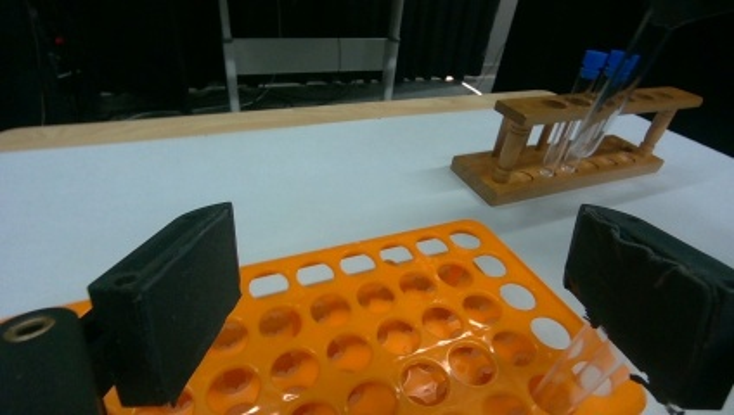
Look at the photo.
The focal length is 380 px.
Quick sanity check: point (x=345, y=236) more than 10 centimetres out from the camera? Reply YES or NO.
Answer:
YES
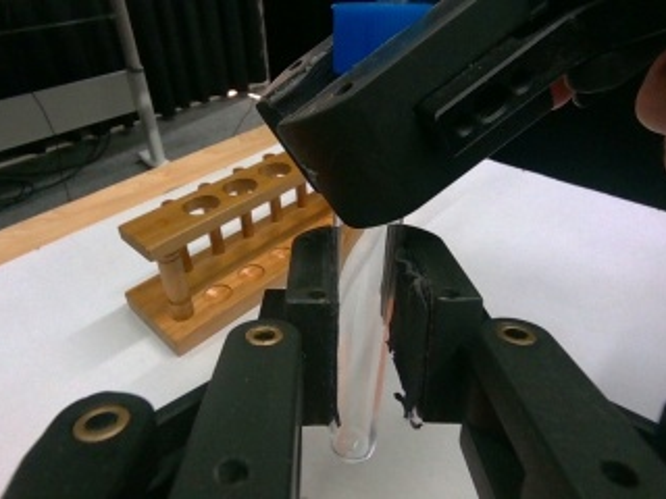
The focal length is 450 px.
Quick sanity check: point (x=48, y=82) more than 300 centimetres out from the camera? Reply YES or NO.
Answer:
NO
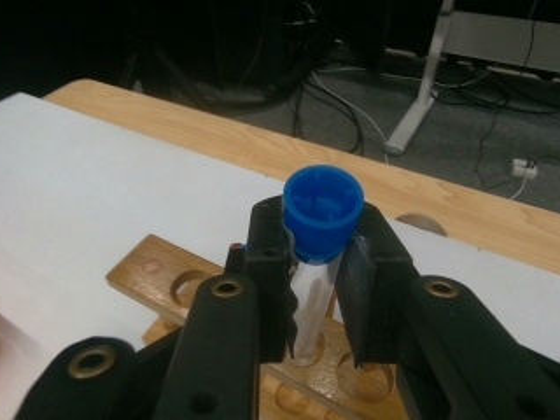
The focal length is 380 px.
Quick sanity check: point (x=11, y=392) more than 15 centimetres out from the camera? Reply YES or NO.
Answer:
YES
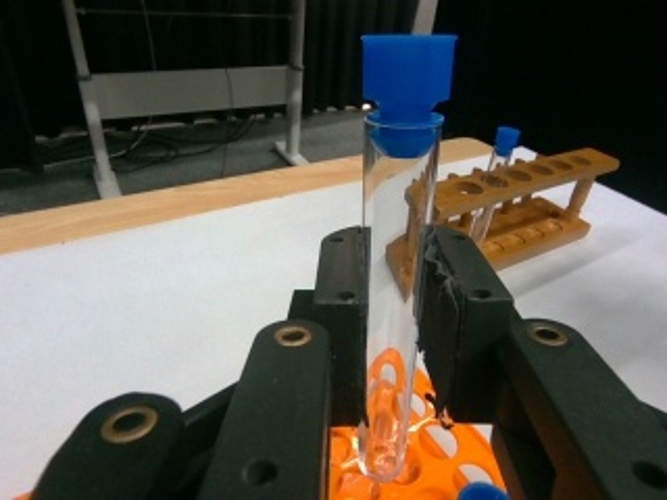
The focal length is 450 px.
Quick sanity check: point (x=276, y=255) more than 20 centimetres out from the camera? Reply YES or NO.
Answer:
YES
